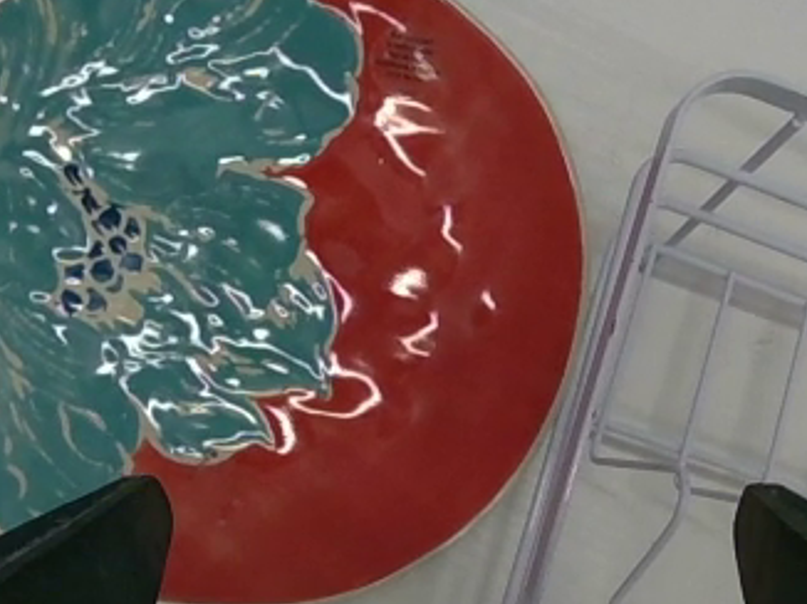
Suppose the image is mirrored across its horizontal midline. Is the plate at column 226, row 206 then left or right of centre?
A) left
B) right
A)
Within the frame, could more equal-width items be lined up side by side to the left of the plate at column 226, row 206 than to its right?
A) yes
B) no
B)
